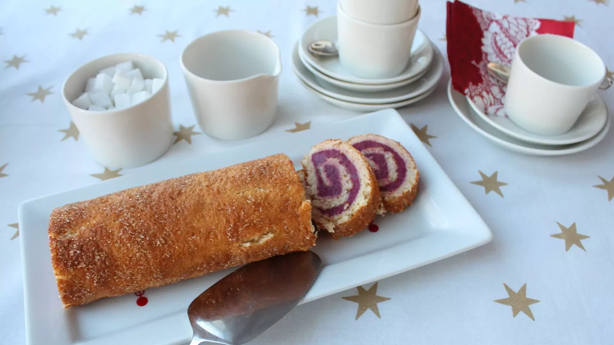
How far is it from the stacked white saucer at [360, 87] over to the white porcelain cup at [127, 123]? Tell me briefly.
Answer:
Estimated: 20.8 cm.
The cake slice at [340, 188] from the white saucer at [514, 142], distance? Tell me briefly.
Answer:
Approximately 16.2 cm.
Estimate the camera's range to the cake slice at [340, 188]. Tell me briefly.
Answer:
Maybe 44.5 cm.
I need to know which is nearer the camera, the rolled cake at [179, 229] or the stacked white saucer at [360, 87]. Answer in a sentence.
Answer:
It's the rolled cake.
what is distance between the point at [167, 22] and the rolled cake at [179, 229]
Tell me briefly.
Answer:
35.1 cm or so.
